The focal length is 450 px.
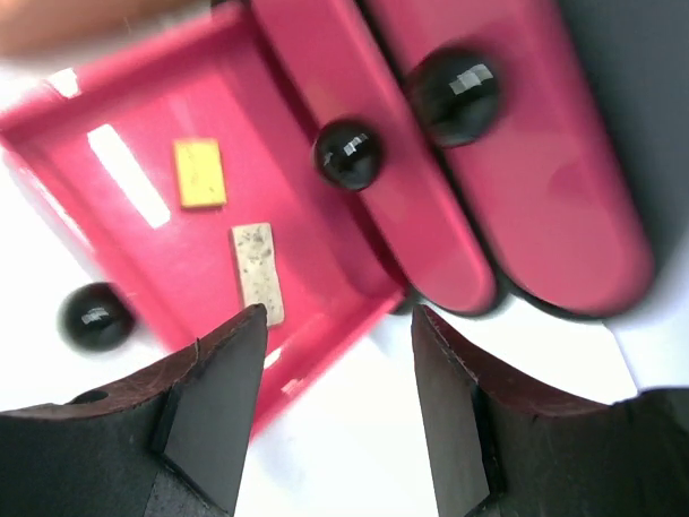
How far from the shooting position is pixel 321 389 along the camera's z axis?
0.879 ft

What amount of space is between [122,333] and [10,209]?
7.4cm

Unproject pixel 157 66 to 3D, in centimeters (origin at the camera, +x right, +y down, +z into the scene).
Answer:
(-8.7, -8.9, 20.6)

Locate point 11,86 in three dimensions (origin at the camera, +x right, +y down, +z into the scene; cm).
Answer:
(-14.8, -7.7, 19.9)

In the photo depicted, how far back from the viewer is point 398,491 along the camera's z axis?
0.958 feet

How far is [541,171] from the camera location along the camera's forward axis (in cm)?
13.2

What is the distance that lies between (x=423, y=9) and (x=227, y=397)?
123mm

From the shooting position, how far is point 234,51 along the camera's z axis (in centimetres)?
23.4

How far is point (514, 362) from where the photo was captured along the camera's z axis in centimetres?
35.8

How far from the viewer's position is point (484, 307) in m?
0.193

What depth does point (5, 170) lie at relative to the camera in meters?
0.195

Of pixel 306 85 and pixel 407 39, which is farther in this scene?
pixel 306 85

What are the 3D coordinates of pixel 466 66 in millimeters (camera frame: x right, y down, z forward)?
(33, -53, 120)

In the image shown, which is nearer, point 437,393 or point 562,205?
point 437,393

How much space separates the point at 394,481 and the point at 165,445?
0.841 feet

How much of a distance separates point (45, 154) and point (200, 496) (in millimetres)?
180

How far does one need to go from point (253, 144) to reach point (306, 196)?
4.0 cm

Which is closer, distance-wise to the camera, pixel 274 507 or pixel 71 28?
pixel 71 28

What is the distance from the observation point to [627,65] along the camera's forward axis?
11.1 cm

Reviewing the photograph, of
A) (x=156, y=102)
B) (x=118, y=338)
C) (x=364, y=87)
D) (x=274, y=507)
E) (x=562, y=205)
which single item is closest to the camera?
(x=562, y=205)

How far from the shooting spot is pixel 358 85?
17.0cm

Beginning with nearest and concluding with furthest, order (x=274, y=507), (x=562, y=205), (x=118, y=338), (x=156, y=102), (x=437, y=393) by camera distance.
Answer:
1. (x=437, y=393)
2. (x=562, y=205)
3. (x=118, y=338)
4. (x=156, y=102)
5. (x=274, y=507)

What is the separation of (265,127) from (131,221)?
8.6 cm
